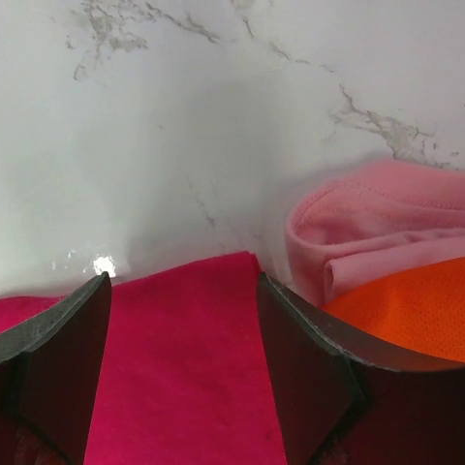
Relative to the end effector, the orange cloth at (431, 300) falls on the right.
